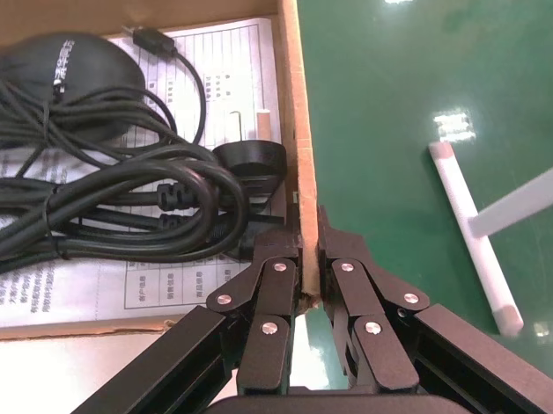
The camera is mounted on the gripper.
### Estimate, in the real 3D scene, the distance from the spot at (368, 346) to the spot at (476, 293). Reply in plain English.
I get 24.7 cm.

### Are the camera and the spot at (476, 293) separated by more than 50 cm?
no

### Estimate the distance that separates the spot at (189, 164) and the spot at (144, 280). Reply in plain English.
Around 6.9 cm, point to point.

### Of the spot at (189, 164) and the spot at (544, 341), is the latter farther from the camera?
yes

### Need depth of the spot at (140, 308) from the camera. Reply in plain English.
18.7 cm or so.

